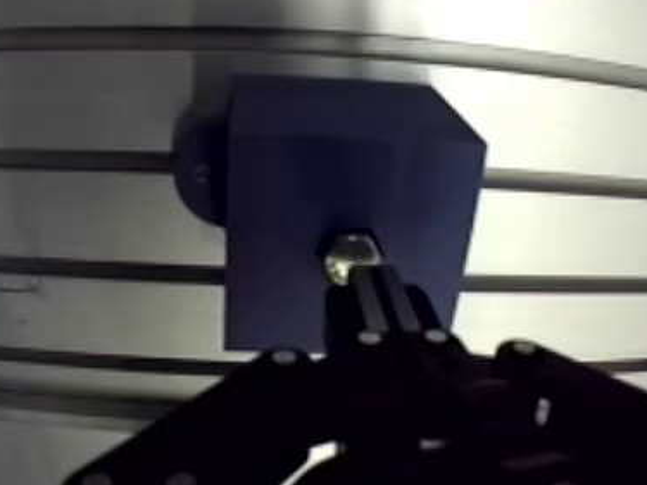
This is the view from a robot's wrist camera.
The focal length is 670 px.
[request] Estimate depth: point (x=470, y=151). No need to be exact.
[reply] 19 centimeters
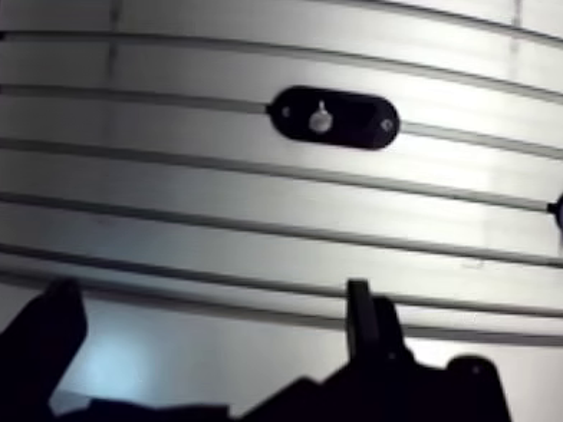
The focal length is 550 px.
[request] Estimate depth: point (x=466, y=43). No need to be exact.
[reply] 43 centimeters
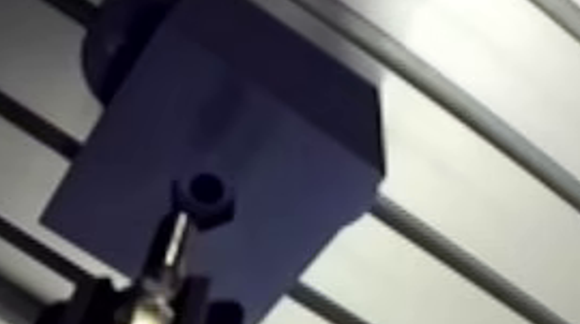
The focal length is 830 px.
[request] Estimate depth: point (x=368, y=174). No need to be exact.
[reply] 23 centimeters
